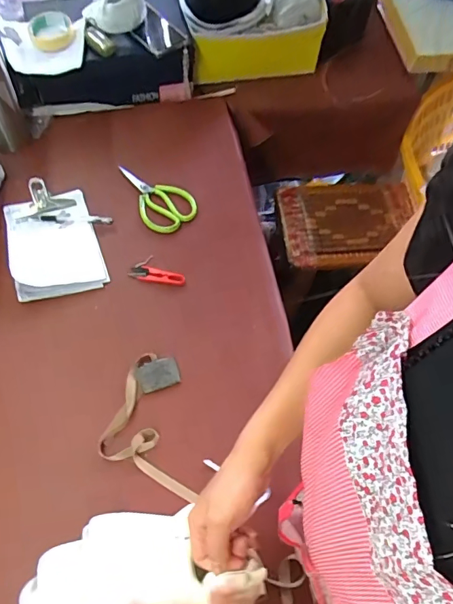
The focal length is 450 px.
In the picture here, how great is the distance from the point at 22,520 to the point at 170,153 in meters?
0.72

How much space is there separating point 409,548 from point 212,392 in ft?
1.65

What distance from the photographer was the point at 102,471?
661 millimetres

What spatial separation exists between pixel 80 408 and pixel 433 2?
1.12 metres

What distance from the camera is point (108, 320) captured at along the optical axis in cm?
75.4

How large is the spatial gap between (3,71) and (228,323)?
0.62m

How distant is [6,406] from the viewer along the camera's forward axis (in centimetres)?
67.0

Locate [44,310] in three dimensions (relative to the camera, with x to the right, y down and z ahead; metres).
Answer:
(-0.320, 0.022, 0.768)

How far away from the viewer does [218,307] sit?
0.78 meters

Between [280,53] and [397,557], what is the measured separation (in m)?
1.02

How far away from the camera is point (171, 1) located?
3.246ft

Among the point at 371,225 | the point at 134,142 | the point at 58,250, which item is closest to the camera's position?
the point at 58,250

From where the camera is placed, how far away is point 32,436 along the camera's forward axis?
673mm

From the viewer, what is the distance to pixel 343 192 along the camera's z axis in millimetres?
1170

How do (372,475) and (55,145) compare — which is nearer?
(372,475)

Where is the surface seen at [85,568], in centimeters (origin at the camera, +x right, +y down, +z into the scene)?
(-16.7, 31.7, 47.0)

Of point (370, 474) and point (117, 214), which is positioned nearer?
point (370, 474)

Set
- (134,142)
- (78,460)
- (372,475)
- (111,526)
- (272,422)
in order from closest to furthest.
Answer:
1. (372,475)
2. (272,422)
3. (111,526)
4. (78,460)
5. (134,142)

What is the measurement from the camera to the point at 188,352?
2.377 ft

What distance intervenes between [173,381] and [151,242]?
0.27 meters

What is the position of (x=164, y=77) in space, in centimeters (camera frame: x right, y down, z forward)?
(-13.1, -42.8, 97.9)

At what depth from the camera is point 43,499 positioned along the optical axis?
2.126 ft

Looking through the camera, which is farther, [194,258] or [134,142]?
[134,142]
